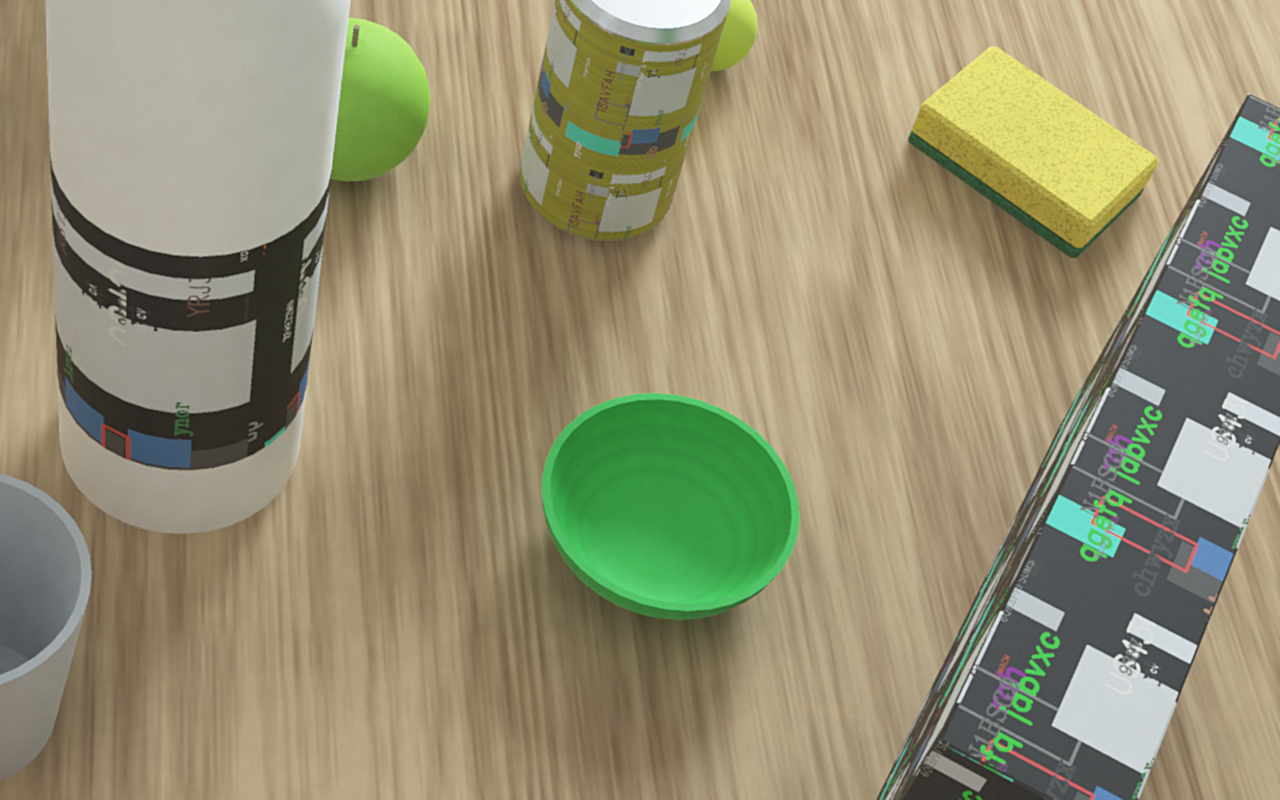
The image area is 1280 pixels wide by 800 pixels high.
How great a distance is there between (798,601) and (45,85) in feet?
1.24

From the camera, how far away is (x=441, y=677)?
78.5cm

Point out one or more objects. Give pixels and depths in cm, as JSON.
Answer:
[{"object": "bowl", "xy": [669, 505], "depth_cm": 84.4}]

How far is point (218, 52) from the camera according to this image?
618 millimetres

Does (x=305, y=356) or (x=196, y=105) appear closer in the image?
(x=196, y=105)

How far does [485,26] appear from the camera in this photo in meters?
0.99

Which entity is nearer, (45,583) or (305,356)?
(45,583)

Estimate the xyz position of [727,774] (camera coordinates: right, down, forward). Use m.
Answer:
(0.031, 0.133, 0.783)

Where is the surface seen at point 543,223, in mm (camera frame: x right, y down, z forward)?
(-40, -74, 924)

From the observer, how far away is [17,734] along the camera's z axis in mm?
703

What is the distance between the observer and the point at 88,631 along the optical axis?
0.77m

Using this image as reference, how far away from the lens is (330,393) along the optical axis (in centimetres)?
85.1

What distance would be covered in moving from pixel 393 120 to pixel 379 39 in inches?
1.34

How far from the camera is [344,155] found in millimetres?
882

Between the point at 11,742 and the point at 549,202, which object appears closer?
the point at 11,742

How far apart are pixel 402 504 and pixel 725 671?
0.14 metres

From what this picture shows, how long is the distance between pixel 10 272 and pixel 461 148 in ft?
0.64

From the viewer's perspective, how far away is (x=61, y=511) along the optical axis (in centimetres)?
69.9
